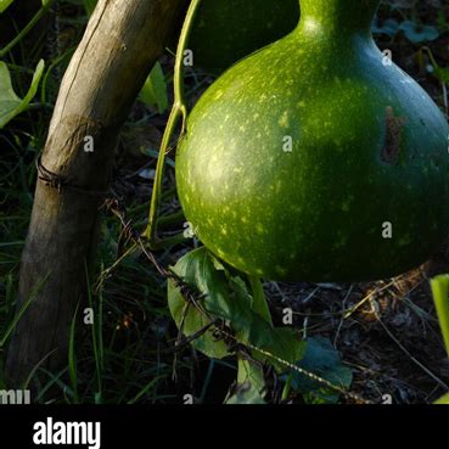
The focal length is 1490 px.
Give me the depth of the green gourd at (320, 146).
Answer: The depth is 122 cm.
how far between the green gourd at (320, 146) and the green leaf at (228, 309)
Answer: ~22 cm
Find the distance between the green leaf at (228, 309) and the camera.
Answer: 136 cm.
How far is the surface at (105, 67) from where the picture was taken?
Answer: I'd estimate 138 cm.
What's the distance from my viewpoint to the surface at (353, 153)?
Answer: Somewhere near 123 cm.
Give me the depth of the surface at (297, 119).
Answer: Estimated at 124 cm.
Camera distance of the surface at (399, 177)?
Answer: 123 cm, roughly.
